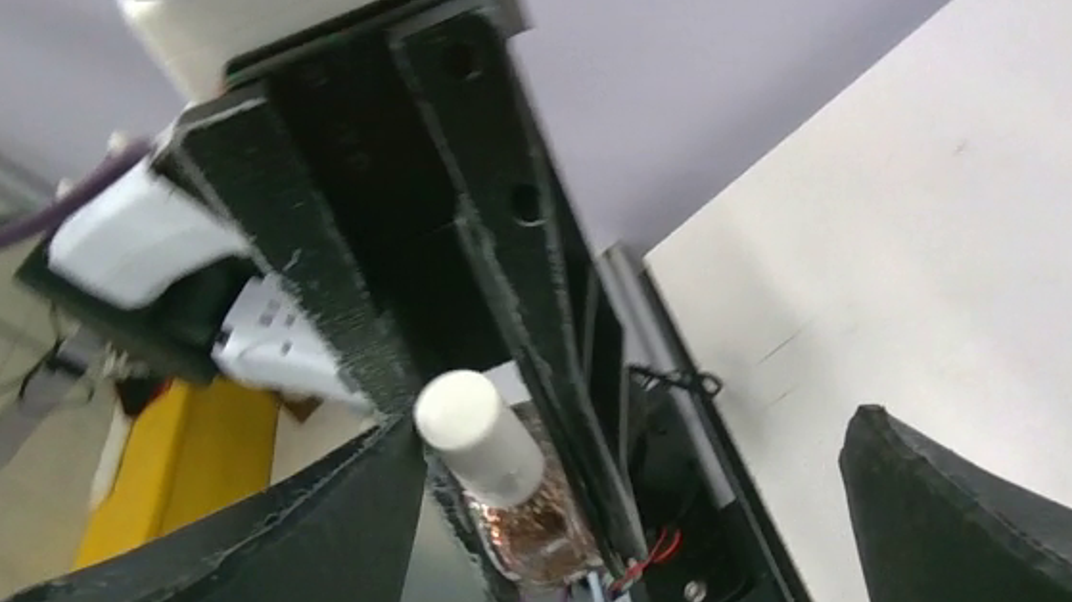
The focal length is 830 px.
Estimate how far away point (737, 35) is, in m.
0.734
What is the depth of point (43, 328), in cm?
66.8
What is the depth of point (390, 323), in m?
0.180
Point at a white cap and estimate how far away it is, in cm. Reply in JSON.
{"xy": [468, 426], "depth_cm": 14.2}
